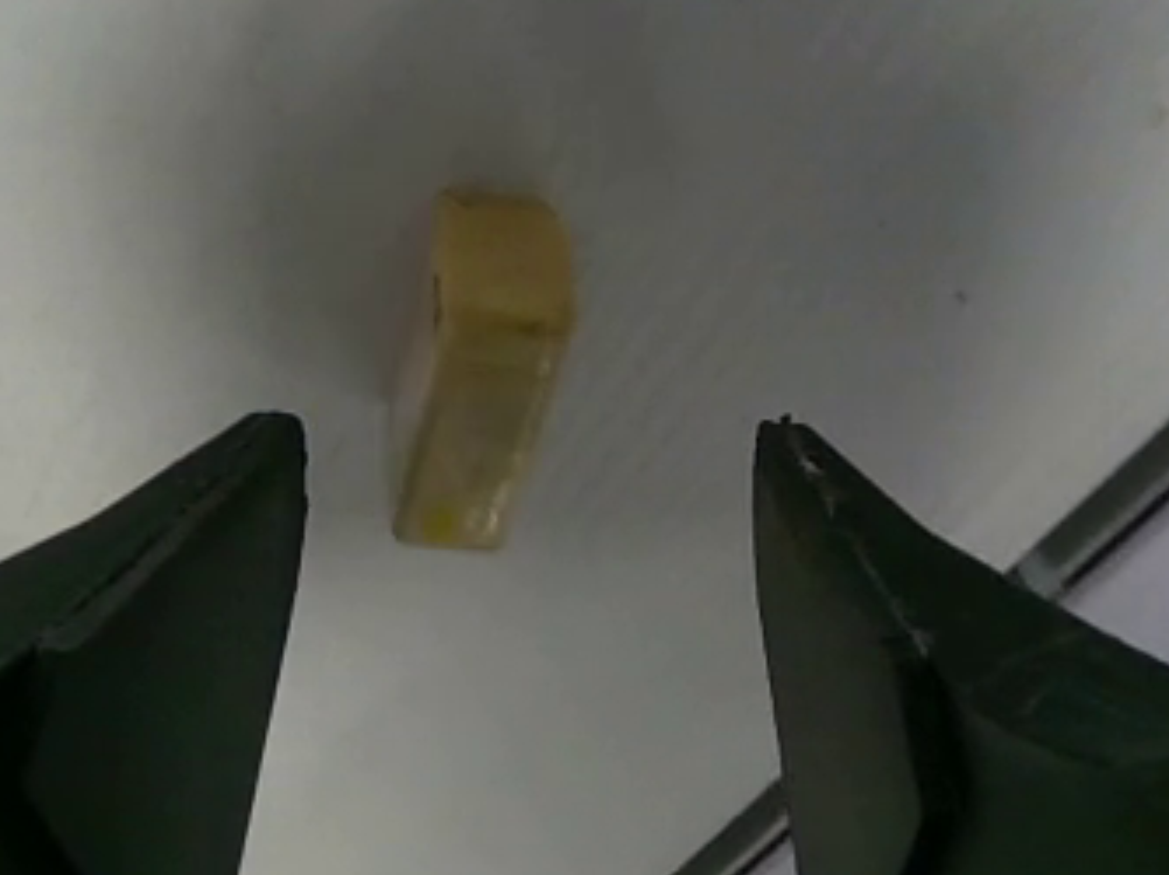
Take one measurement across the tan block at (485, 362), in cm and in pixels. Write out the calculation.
True size ≈ 3.9 cm
Opposite edges: (449, 548), (518, 194)
Size in pixels = √((518 − 449)² + (548 − 194)²) = 361 px
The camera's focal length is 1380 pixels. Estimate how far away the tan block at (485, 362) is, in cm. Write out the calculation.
Distance = focal length × true size / size in pixels = 1380 × 3.9 / 361 = 14.9 cm
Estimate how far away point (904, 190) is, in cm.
15.6
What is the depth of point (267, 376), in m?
0.16
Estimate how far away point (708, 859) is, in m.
0.23
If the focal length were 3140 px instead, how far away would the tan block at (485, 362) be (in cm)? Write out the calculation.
Distance = focal length × true size / size in pixels = 3140 × 3.9 / 361 = 33.9 cm
